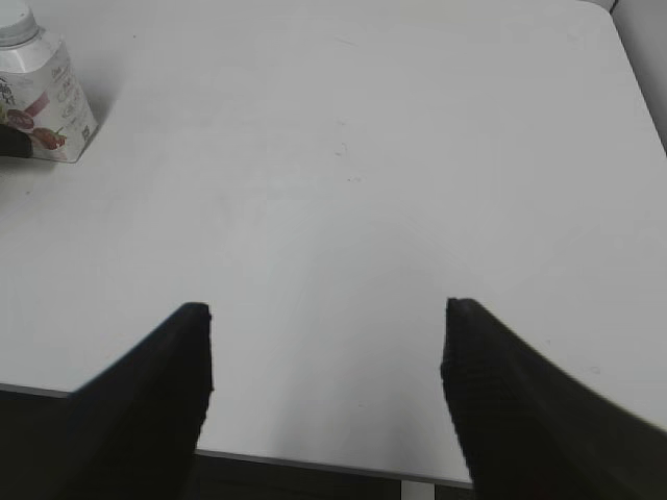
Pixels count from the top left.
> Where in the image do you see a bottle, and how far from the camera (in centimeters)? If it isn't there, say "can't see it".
(43,90), 38.7 cm
